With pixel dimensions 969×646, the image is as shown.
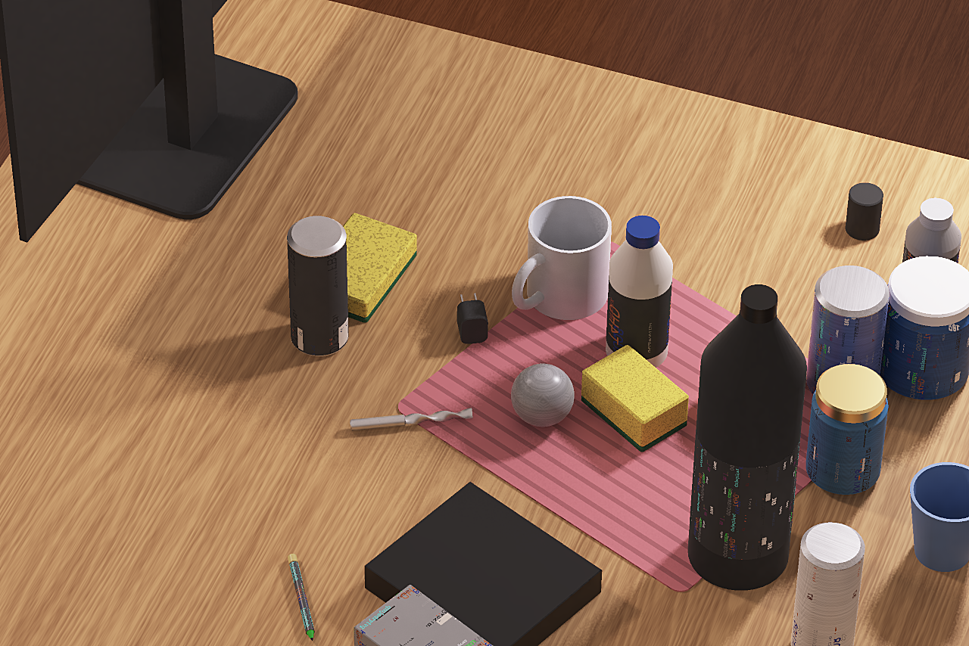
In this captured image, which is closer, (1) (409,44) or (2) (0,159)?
(1) (409,44)

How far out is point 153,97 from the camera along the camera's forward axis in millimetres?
3705

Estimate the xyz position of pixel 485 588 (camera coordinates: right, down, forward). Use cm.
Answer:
(0.1, 22.7, 322.8)

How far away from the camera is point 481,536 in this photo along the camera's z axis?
10.729 ft

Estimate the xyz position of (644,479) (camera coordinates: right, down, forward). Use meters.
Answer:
(0.142, 0.139, 3.359)

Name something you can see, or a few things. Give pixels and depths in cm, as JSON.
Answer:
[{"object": "cup", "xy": [941, 516], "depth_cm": 330.7}, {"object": "monitor", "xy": [129, 104], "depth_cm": 355.0}]

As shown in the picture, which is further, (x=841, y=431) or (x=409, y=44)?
(x=409, y=44)

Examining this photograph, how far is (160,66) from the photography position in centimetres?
358.8

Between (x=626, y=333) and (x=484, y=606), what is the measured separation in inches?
13.26

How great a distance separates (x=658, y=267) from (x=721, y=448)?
277 millimetres

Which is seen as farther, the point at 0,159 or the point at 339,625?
the point at 0,159

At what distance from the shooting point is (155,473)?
336.2cm

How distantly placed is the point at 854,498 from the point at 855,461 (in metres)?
0.051

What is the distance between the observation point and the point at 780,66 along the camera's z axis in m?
5.210

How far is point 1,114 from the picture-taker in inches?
201.80

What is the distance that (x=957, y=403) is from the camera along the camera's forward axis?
3.432m

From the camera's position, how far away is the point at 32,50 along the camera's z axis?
3326 mm

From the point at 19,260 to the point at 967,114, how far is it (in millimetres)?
1941
